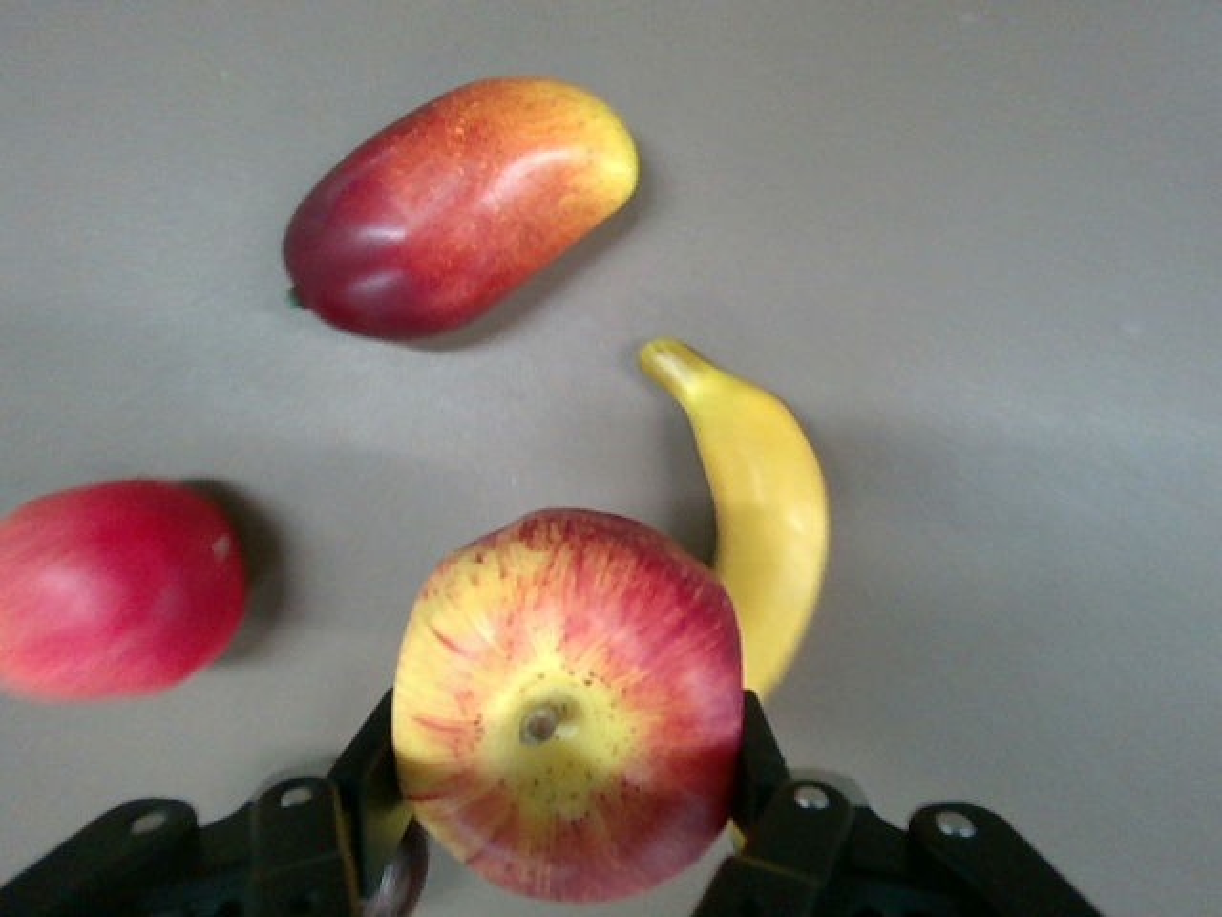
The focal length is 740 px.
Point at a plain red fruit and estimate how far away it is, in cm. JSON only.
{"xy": [115, 589], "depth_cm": 22.4}
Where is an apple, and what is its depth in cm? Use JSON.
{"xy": [568, 703], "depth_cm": 12.7}
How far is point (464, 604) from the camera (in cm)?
13.0
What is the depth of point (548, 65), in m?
0.27
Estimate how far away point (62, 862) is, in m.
0.10
